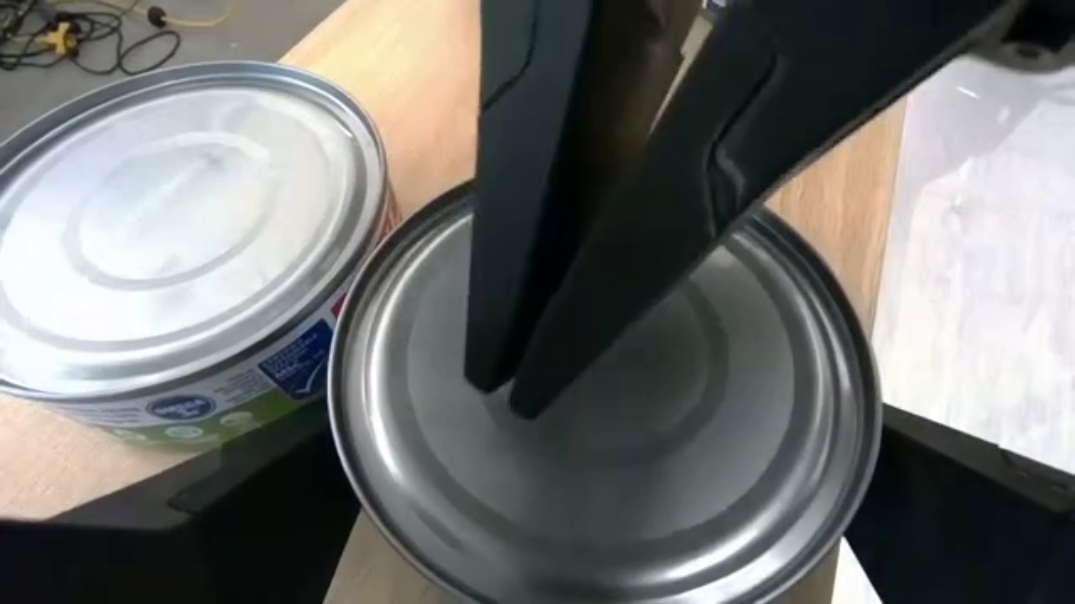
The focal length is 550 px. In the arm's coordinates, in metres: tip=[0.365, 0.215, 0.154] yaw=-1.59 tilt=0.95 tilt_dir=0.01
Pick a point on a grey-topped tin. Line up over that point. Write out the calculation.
Grey-topped tin: at (674, 453)
Spot straight below the gripper: (592, 402)
Error right in the picture ≈ 0.008 m
Error up in the picture ≈ -0.021 m
Picture right, in the arm's axes = (cos(yaw), sin(yaw)) = (cos(-1.59), sin(-1.59)) = (-0.019, -1.000)
Picture up, in the arm's axes = (-sin(yaw), cos(yaw)) = (1.000, -0.019)
Move = error right · picture right + error up · picture up = 0.008 · (-0.019, -1.000) + (-0.021) · (1.000, -0.019) = (-0.021, -0.008) m
New position = tip + move = (0.365, 0.215) + (-0.021, -0.008) = (0.344, 0.207) m
Distance to move = √((-0.021)² + (-0.008)²) = 0.022 m
Already lined up (within 0.02 m)? 0.022 ≥ 0.02, so no
